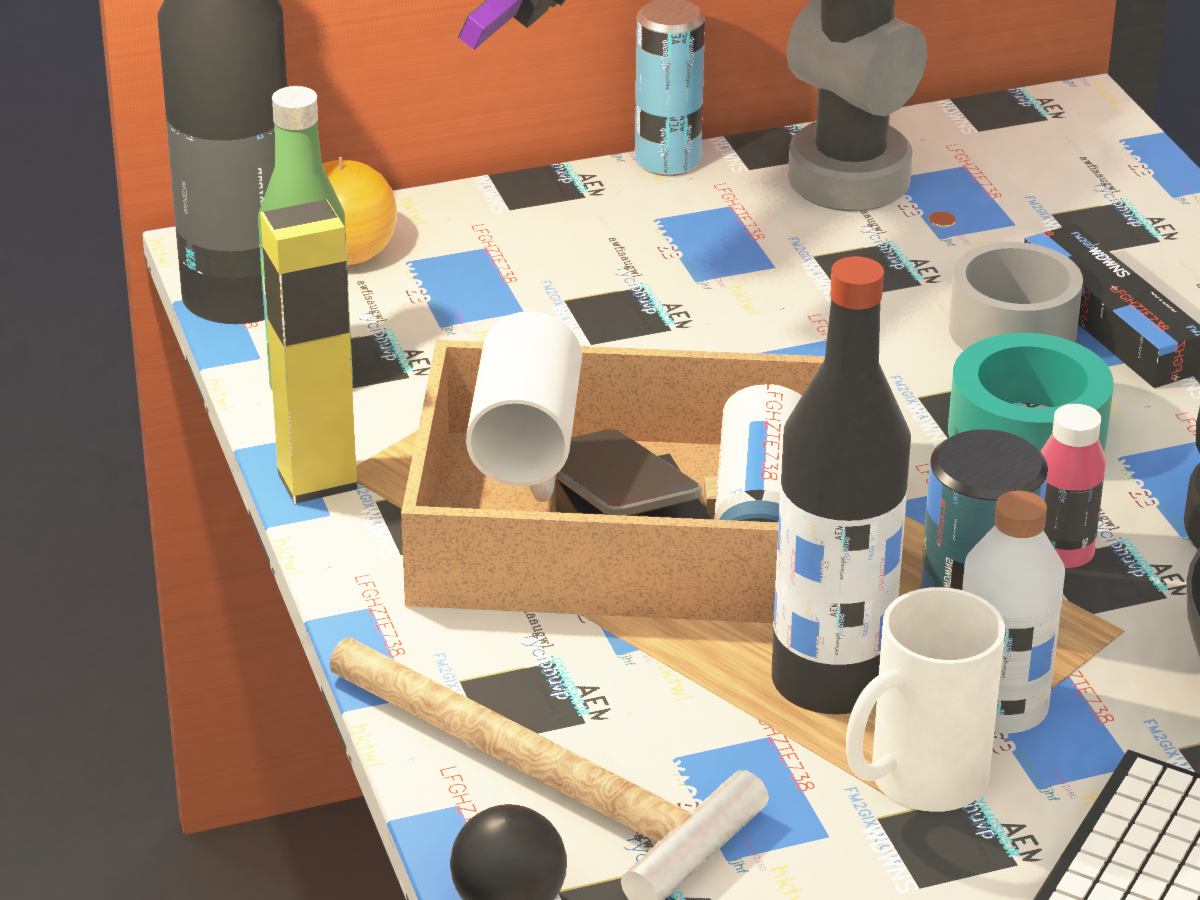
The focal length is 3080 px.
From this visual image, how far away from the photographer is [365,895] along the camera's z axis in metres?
2.693

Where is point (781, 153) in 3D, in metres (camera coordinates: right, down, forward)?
(0.146, -0.239, 2.475)

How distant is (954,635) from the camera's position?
6.045ft

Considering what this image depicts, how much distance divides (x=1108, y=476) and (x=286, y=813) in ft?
3.172

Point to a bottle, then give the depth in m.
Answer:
[1023, 604], 1.836 m

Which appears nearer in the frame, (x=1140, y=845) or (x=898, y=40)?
(x=1140, y=845)

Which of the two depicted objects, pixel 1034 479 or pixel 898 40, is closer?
pixel 1034 479

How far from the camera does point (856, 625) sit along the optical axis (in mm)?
1869

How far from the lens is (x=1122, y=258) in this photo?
92.44 inches

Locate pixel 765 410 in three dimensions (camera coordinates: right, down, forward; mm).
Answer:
(109, -26, 2018)

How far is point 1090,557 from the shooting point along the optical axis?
6.686ft

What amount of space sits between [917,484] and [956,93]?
571 mm

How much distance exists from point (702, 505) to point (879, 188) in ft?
1.496

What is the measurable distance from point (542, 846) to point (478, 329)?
0.622 metres

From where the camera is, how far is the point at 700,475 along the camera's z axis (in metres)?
2.108

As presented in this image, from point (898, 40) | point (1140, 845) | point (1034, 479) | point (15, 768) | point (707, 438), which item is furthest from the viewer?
point (15, 768)

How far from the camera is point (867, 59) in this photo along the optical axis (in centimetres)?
232.1

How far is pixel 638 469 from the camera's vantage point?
2.034m
